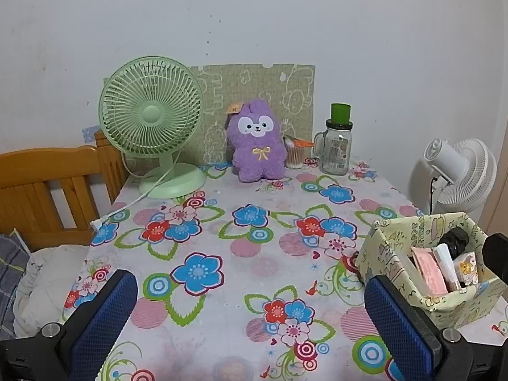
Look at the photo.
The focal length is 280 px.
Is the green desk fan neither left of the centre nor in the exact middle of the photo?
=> no
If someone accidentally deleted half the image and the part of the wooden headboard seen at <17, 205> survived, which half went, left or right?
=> right
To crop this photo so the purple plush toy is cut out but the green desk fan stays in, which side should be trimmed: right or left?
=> right
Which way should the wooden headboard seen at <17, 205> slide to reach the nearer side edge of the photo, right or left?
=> left
